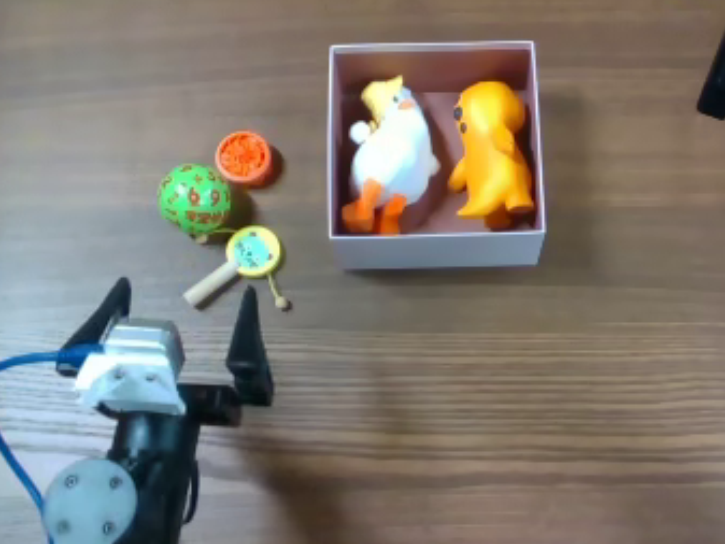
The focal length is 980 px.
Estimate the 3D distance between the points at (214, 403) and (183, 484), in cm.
6.3
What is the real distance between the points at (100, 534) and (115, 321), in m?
0.210
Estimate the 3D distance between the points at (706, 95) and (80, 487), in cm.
46.5
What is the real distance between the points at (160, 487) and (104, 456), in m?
0.081
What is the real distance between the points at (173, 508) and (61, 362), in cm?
13.1
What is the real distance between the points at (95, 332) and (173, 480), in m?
0.124
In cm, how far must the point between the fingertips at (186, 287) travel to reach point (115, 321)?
6.0
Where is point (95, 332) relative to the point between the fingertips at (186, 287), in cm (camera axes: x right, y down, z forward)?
-5.4, 3.2, -4.0
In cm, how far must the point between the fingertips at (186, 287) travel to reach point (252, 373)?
10.3
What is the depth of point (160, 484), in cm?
66.6
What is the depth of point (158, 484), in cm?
66.5
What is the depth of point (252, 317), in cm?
74.1
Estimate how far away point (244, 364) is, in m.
0.686
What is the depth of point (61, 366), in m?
0.694
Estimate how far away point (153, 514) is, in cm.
62.5
